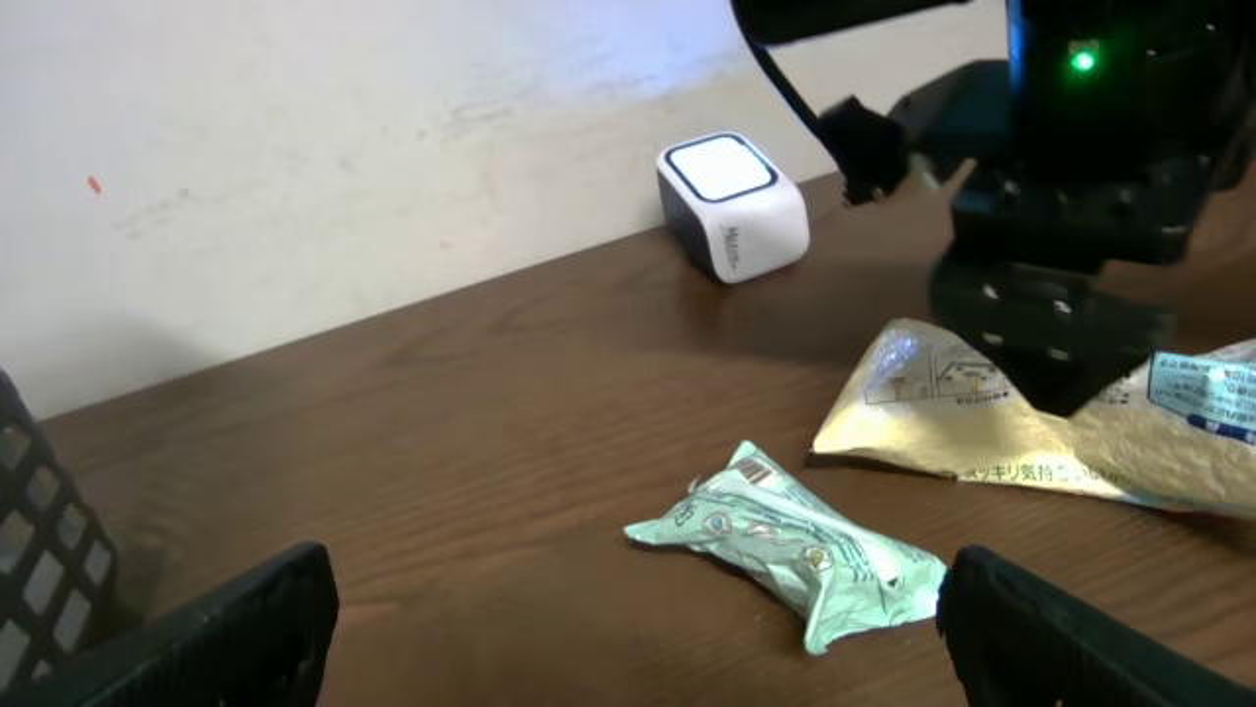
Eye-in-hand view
The true width of the white barcode scanner is 10.7 centimeters.
From the camera's viewpoint, the closer of the teal plastic packet and the white barcode scanner is the teal plastic packet.
